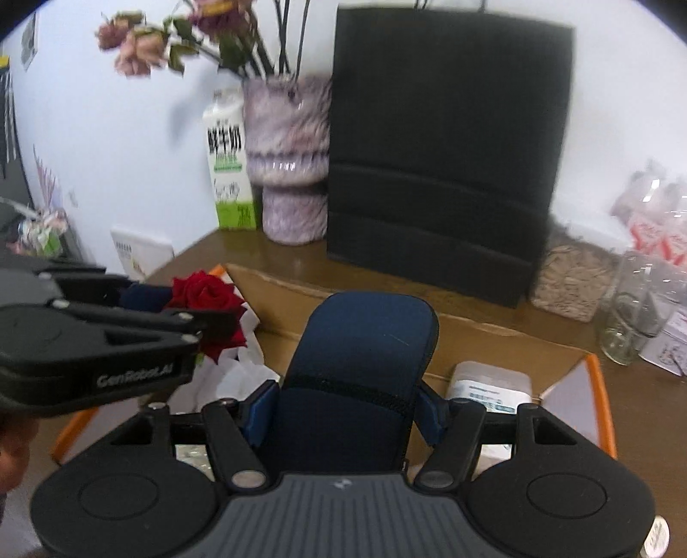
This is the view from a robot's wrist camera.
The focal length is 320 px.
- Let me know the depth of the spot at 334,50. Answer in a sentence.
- The spot at 334,50 lies at roughly 26.3 centimetres from the camera.
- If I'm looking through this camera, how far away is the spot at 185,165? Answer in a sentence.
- The camera depth at the spot at 185,165 is 60.0 centimetres.
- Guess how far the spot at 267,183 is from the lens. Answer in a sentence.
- Seen from the camera, the spot at 267,183 lies at a depth of 38.2 centimetres.
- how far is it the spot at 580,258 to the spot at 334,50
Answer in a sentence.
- Between the spot at 580,258 and the spot at 334,50, the distance is 35.1 centimetres.
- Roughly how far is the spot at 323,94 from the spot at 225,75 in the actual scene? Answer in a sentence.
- The actual distance between the spot at 323,94 and the spot at 225,75 is close to 27.2 centimetres.
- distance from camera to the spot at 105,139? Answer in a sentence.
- The spot at 105,139 has a depth from the camera of 66.9 centimetres.
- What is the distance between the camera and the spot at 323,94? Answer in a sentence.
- Measured from the camera, the spot at 323,94 is 32.3 centimetres away.
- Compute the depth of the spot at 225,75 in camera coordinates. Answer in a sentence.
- From where the picture was taken, the spot at 225,75 is about 43.2 centimetres away.
